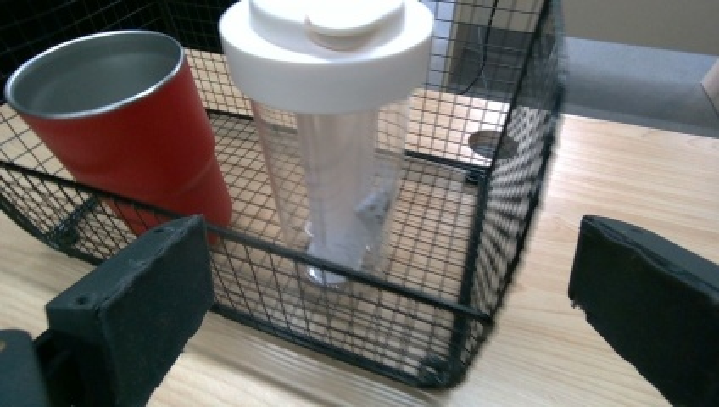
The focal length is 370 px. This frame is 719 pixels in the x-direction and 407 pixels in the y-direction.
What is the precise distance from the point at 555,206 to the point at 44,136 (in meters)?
0.350

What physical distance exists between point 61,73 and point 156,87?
0.081 meters

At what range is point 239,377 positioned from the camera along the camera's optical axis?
0.221 m

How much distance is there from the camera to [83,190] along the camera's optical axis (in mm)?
188

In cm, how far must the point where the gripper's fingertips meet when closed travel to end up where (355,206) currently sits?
6.6

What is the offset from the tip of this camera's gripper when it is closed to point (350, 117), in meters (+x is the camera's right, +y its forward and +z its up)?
(-0.012, 0.028, 0.039)

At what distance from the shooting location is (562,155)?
36.1 cm

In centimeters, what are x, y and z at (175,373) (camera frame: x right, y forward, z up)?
(-11.1, 22.2, -10.4)

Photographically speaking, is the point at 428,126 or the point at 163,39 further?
the point at 428,126

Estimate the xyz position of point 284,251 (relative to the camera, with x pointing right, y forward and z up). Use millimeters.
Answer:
(-33, 165, -22)

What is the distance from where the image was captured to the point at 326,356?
0.753 ft

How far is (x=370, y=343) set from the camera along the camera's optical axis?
0.756 feet

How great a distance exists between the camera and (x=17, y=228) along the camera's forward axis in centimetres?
30.0

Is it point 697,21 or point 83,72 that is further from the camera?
point 697,21

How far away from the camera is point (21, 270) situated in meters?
0.271

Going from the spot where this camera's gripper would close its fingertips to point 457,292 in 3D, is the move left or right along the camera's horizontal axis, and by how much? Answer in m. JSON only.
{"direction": "right", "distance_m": 0.059}

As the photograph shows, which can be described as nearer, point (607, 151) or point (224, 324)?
point (224, 324)

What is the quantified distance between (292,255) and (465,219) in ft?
0.585

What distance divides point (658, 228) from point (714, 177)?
0.337 feet

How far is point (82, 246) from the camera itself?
282 millimetres

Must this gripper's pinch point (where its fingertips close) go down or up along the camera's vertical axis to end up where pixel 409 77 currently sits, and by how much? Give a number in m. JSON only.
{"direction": "up", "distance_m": 0.054}

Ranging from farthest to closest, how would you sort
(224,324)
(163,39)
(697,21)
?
(697,21)
(224,324)
(163,39)

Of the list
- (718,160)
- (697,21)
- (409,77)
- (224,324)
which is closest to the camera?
(409,77)

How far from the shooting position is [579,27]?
4.695 ft

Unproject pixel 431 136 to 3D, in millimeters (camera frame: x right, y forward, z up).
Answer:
(75, 381, 69)

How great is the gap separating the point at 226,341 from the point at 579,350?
224 mm

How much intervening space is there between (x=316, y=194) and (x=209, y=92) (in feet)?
1.142
